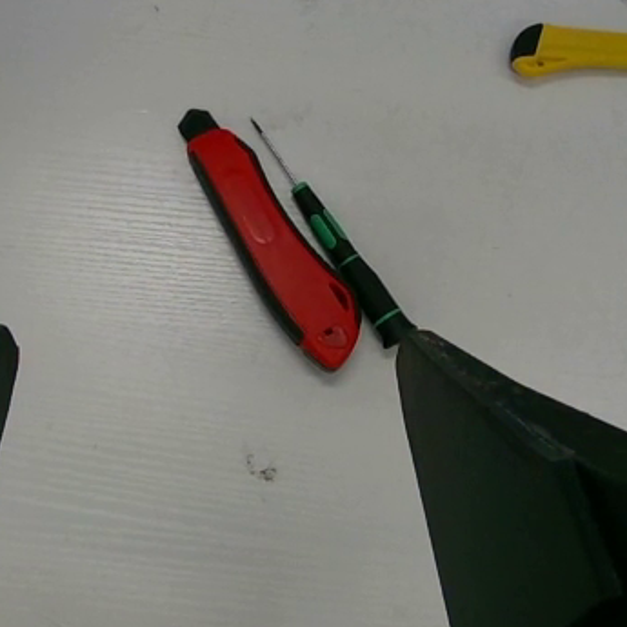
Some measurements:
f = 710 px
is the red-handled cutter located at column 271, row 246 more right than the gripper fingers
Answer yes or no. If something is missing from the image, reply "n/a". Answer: Yes.
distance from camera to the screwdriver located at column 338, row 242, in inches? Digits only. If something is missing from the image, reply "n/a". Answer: 14.0
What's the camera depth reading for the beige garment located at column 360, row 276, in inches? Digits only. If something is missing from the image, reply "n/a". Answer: n/a
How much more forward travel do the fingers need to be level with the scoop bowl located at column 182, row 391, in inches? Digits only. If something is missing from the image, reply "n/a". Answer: n/a
